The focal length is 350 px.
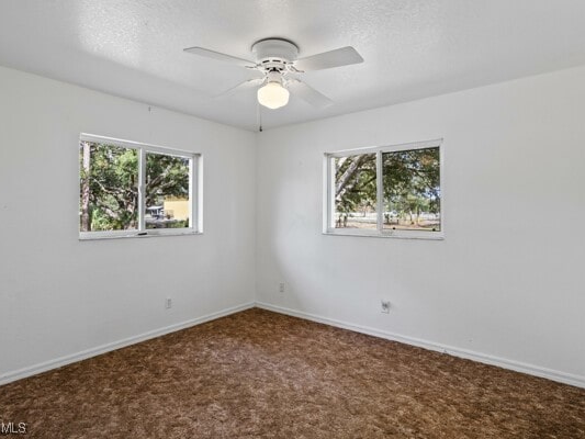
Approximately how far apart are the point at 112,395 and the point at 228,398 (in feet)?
2.66

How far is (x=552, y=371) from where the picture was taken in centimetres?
270

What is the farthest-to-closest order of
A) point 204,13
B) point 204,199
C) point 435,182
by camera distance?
point 204,199, point 435,182, point 204,13

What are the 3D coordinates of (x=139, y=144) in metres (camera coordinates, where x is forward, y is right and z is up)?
(3.45, -1.52, 0.75)

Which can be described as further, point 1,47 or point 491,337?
point 491,337

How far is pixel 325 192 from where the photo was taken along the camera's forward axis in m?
4.06

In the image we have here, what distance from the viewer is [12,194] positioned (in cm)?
259

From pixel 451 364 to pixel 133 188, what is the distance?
10.9 feet

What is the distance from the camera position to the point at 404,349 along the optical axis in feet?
10.8

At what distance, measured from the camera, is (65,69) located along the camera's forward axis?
2593 mm

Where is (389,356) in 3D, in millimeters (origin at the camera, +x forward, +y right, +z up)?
(3131, 855, -1213)

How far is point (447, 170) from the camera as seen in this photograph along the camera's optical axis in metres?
3.19

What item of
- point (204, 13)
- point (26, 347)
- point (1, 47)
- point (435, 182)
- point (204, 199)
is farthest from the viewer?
point (204, 199)

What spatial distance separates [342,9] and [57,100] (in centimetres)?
239

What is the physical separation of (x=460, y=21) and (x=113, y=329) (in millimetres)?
3577

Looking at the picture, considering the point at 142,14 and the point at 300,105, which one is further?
the point at 300,105

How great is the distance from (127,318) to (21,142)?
176cm

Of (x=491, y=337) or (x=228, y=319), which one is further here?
(x=228, y=319)

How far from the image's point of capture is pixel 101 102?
310cm

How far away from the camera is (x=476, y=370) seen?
2.86 metres

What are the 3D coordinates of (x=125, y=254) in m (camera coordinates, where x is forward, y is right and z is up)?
(3.32, -1.60, -0.33)

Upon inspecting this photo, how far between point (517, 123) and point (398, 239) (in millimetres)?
1380

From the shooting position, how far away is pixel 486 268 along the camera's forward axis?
2987 millimetres
